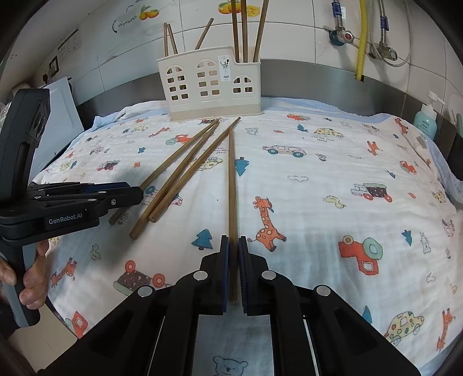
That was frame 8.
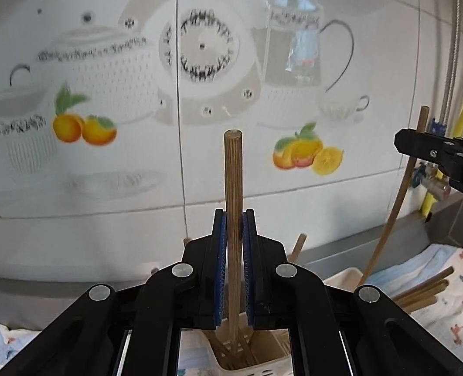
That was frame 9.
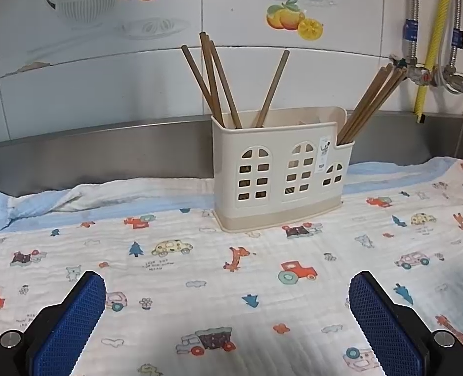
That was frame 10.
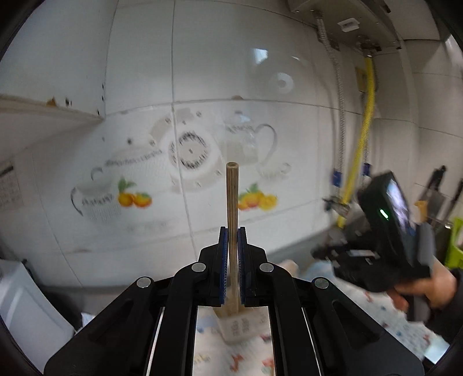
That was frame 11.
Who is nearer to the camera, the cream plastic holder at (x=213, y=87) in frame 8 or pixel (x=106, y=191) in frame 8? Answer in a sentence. Checking the cream plastic holder at (x=213, y=87) in frame 8 against pixel (x=106, y=191) in frame 8, the one with less depth is pixel (x=106, y=191) in frame 8.
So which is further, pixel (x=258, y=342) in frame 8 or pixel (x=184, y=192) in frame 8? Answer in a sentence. For pixel (x=258, y=342) in frame 8 versus pixel (x=184, y=192) in frame 8, the deeper object is pixel (x=184, y=192) in frame 8.
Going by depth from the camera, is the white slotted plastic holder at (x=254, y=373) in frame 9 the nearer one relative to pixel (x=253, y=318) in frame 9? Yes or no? No.
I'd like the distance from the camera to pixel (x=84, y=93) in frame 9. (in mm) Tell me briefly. Pixel (x=84, y=93) in frame 9 sits 205mm from the camera.
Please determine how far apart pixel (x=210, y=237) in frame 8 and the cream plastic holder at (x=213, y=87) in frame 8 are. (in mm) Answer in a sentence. The distance separating pixel (x=210, y=237) in frame 8 and the cream plastic holder at (x=213, y=87) in frame 8 is roughly 274mm.
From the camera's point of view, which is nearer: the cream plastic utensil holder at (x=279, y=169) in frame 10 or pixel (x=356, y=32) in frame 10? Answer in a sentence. Of the cream plastic utensil holder at (x=279, y=169) in frame 10 and pixel (x=356, y=32) in frame 10, nearest the camera position is the cream plastic utensil holder at (x=279, y=169) in frame 10.
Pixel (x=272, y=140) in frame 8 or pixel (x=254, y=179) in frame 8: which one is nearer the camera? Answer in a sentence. From the camera's viewpoint, the closer of pixel (x=272, y=140) in frame 8 and pixel (x=254, y=179) in frame 8 is pixel (x=254, y=179) in frame 8.
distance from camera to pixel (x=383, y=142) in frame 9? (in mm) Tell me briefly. Pixel (x=383, y=142) in frame 9 appears at a camera distance of 331mm.
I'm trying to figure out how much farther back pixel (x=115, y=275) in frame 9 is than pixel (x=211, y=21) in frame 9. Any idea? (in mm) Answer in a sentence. The camera's distance to pixel (x=115, y=275) in frame 9 is greater than its distance to pixel (x=211, y=21) in frame 9 by 109mm.
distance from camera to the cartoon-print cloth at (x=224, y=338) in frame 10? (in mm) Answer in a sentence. Along the camera's viewing axis, the cartoon-print cloth at (x=224, y=338) in frame 10 is 259mm out.
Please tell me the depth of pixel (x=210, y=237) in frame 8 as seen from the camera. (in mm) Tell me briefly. The depth of pixel (x=210, y=237) in frame 8 is 137mm.
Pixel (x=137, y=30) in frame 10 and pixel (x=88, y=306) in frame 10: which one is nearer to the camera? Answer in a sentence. Of pixel (x=137, y=30) in frame 10 and pixel (x=88, y=306) in frame 10, the camera is closer to pixel (x=88, y=306) in frame 10.
